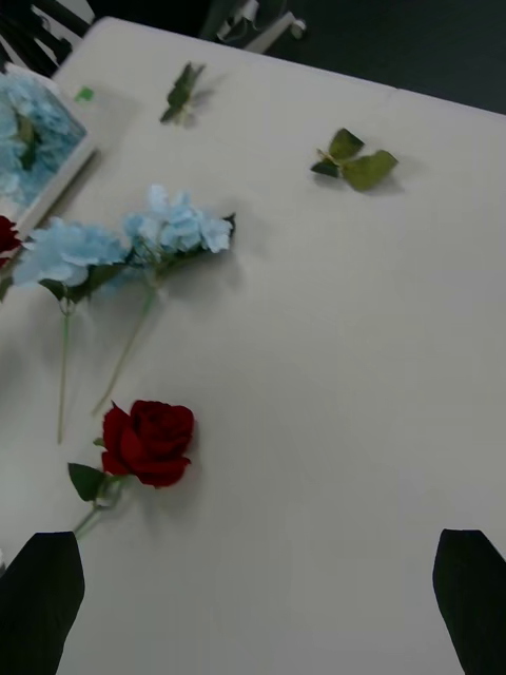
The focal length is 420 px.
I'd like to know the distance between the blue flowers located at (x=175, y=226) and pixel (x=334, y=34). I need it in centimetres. approx. 176.2 cm
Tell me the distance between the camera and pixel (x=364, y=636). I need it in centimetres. approx. 29.5 cm
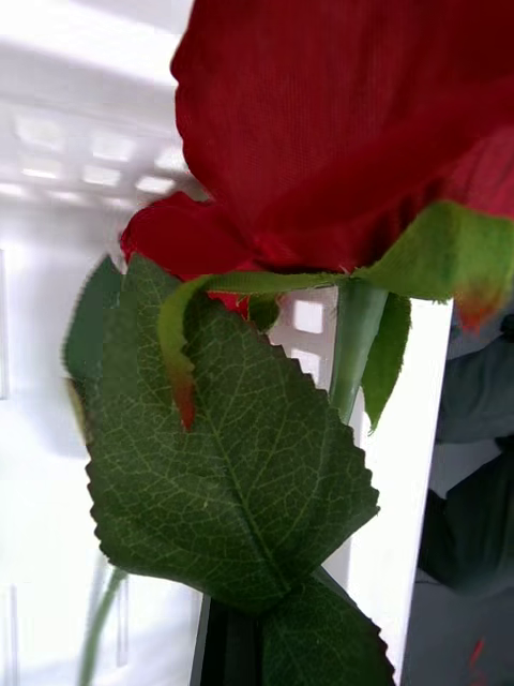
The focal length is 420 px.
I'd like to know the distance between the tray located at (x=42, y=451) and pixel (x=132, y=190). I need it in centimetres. approx. 14.4 cm
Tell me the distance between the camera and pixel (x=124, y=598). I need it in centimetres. approx. 25.5 cm
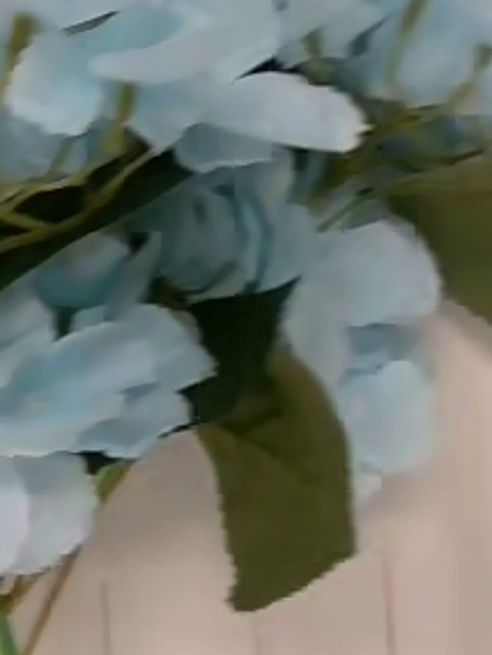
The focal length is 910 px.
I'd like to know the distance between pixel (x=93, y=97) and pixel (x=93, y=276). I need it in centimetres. approx. 5.1 cm
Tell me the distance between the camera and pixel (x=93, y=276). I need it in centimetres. approx. 23.4 cm
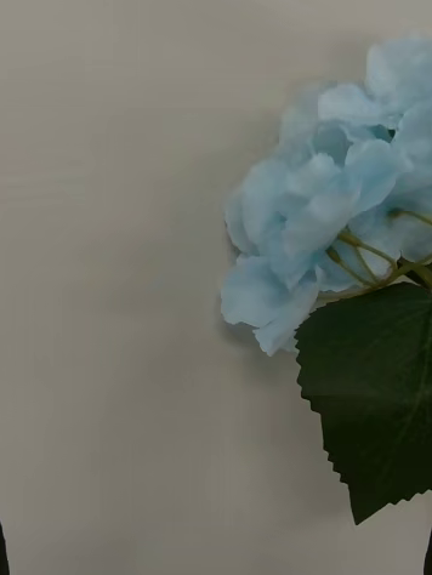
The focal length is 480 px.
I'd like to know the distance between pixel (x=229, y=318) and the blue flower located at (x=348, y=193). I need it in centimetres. approx. 7.0 cm
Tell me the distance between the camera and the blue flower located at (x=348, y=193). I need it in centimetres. approx. 17.3 cm
